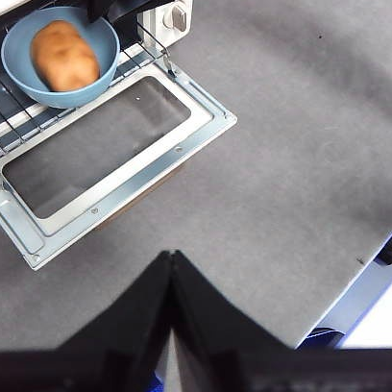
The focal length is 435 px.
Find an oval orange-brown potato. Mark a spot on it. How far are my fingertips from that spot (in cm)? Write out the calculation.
Where the fingertips would meet: at (174, 282), depth ≈ 12.3 cm
Oval orange-brown potato: at (63, 55), depth ≈ 44.8 cm
Ahead = object depth − fingertip depth = 44.8 − 12.3 = 32.5 cm
Right of the fingertips ≈ -11.0 cm
Down from the fingertips ≈ -15.5 cm
Straight-line distance = √(ahead² + right² + down²) = √(32.5² + (-11.0)² + (-15.5)²) = 37.6 cm
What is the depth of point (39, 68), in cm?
45.9
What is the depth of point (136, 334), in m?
0.083
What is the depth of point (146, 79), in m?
0.615
